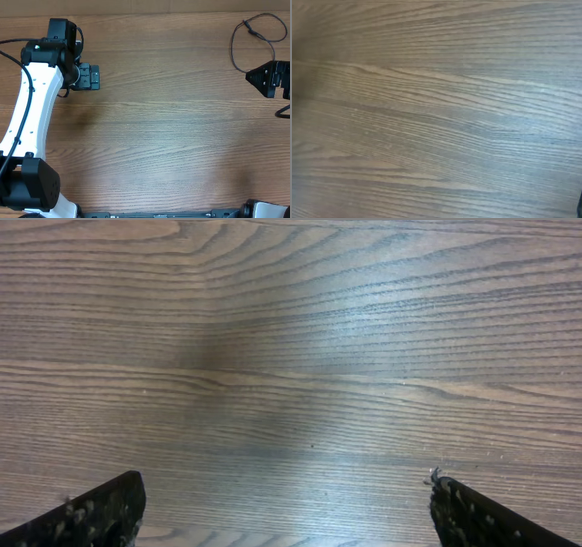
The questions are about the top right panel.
Of the surface at (316, 117) and the surface at (409, 186), the one nearer the lens is the surface at (409, 186).
Between the surface at (292, 108) and the surface at (556, 5), the nearer to the camera turns out to be the surface at (556, 5).
In camera coordinates, the surface at (358, 10) has a depth of 23.1 inches.
Of the surface at (537, 213) and the surface at (350, 180), the lower depth value goes to the surface at (537, 213).
The segment joining the surface at (350, 180) and the surface at (292, 108) has a length of 8.1 inches.
